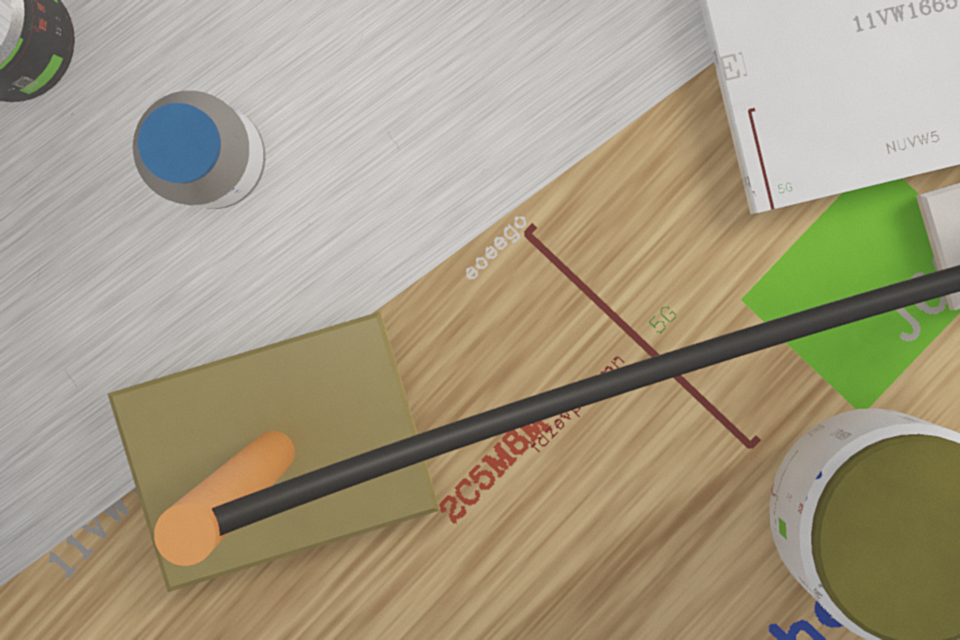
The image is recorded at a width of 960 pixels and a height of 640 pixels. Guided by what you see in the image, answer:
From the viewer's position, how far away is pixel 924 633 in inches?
39.38

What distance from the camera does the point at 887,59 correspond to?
43.56 inches

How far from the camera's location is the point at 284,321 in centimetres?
112.7

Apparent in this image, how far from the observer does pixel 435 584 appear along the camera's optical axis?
1.131m

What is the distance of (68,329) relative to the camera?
44.39 inches

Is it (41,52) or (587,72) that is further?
(587,72)

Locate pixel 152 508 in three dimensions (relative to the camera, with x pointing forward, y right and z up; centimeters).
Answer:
(111.4, -13.8, -8.0)

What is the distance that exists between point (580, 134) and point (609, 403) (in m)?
0.116

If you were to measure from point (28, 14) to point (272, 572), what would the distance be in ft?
0.888

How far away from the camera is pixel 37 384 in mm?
1128

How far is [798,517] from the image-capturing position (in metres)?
1.027

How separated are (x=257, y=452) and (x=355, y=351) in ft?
0.413

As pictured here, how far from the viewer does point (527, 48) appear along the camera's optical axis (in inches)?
44.29

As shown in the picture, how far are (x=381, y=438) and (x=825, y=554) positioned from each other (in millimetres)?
210

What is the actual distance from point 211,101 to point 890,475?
0.298 m

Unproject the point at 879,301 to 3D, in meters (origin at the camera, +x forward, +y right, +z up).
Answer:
(0.894, 0.135, 0.006)

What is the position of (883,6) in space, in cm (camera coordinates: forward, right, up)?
(110.6, 16.9, 13.1)

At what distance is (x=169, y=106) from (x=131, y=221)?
0.471 feet

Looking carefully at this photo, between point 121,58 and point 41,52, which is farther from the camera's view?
point 121,58

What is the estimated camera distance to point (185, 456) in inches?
43.84
